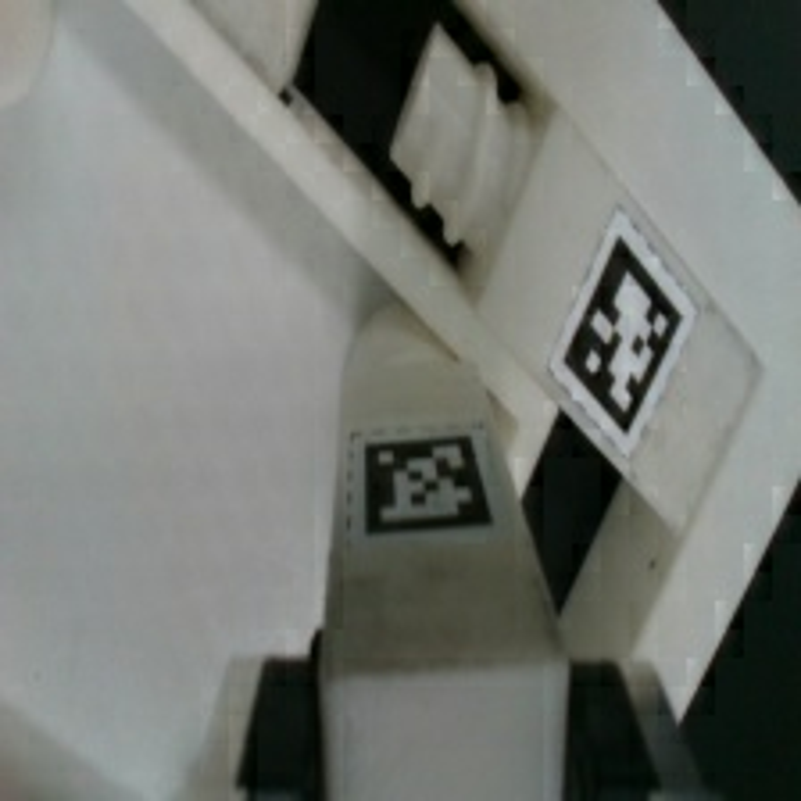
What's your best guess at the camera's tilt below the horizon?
Around 69 deg.
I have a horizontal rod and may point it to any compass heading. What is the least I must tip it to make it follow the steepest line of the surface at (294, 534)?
Around 0 deg.
